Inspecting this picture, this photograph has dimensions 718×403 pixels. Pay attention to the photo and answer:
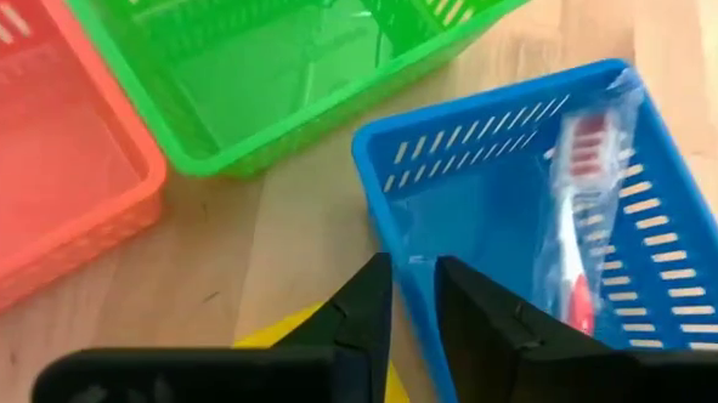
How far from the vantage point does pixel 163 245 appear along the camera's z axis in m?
0.158

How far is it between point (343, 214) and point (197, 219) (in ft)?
0.196

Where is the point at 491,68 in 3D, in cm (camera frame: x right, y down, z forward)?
(6.9, -6.9, 20.2)

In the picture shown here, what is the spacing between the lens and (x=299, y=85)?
18.4cm

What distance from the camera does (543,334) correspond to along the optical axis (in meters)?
0.062

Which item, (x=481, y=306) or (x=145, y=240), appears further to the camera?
(x=145, y=240)

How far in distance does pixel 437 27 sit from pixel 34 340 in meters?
0.211

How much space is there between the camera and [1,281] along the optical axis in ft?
0.332

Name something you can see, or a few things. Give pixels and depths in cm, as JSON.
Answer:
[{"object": "wrapped red-and-white toothbrush", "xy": [575, 211], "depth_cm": 13.8}, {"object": "blue bin", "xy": [469, 199], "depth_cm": 18.1}]

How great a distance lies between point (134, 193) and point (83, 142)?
7.6cm

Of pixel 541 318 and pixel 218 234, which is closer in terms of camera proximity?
pixel 541 318

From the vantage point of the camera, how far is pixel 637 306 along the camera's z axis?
0.163 meters

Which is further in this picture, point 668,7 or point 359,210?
point 668,7

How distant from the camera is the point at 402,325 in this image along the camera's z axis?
162 mm

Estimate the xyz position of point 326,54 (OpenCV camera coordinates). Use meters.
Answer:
(-0.016, -0.071, 0.190)

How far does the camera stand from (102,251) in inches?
6.01

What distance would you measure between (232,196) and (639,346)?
18.6 centimetres

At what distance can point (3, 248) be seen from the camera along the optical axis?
14.6cm
